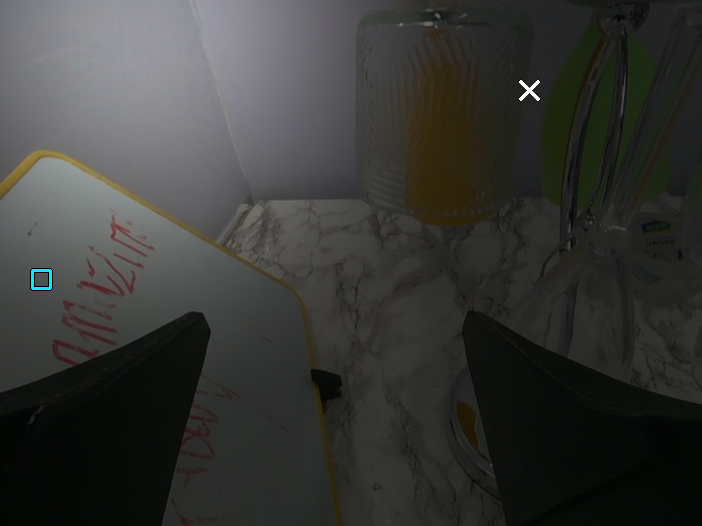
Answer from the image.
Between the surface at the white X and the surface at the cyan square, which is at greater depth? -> I'd go with the surface at the white X.
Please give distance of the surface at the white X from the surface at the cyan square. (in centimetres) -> I'd say 60.3 cm.
